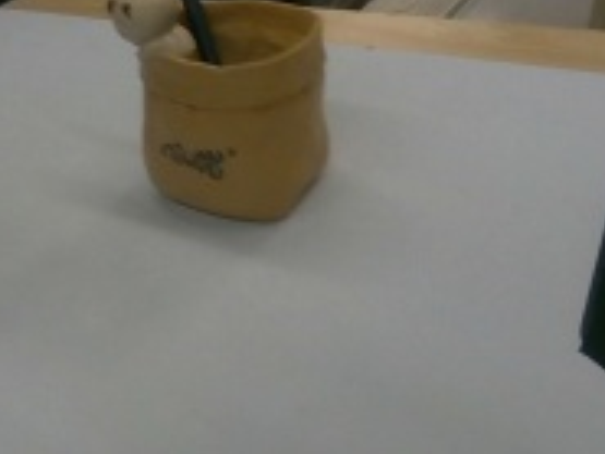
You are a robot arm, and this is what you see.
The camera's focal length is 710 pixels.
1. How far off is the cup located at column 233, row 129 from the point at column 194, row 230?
My estimate is 0.055 meters.
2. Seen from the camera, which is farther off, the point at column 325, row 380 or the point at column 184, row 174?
I think the point at column 184, row 174.
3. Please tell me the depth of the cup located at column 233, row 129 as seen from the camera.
Estimated at 0.286 meters.
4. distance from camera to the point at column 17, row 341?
I'd estimate 0.265 meters.
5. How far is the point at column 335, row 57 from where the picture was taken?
About 0.446 meters from the camera.
